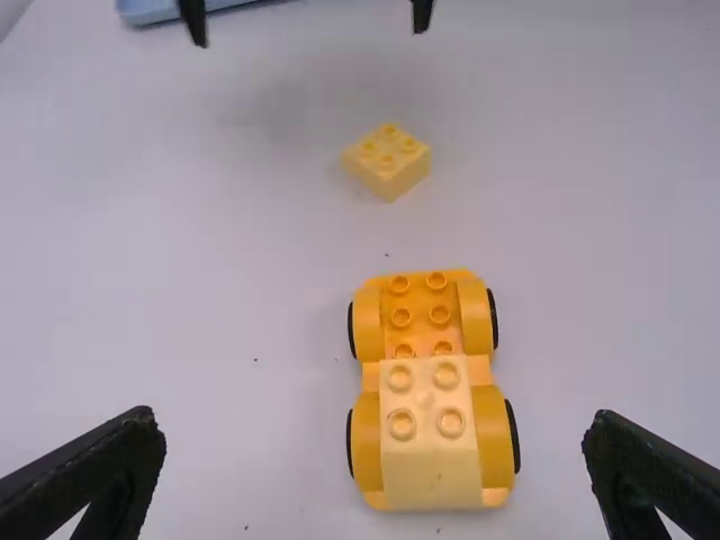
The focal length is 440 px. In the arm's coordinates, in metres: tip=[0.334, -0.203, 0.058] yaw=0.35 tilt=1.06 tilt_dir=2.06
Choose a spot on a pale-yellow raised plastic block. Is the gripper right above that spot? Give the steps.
Pale-yellow raised plastic block: pixel (431, 464)
Going straight down, the gripper lands at: (414, 478)
Offset right in the picture ~ 0.006 m
Offset up in the picture ~ 0.004 m
Picture right, in the arm's axes = (cos(yaw), sin(yaw)) = (cos(0.35), sin(0.35)) = (0.939, 0.343)
Picture up, in the arm's axes = (-sin(yaw), cos(yaw)) = (-0.343, 0.939)
Move = offset right * picture right + offset up * picture up = 0.006 * (0.939, 0.343) + 0.004 * (-0.343, 0.939) = (0.004, 0.006) m
New position = tip + move = (0.334, -0.203) + (0.004, 0.006) = (0.338, -0.197) m
Length of the move = sqrt(0.004**2 + 0.006**2) = 0.007 m
Lined up (within 0.02 m)? 0.007 < 0.02, so yes
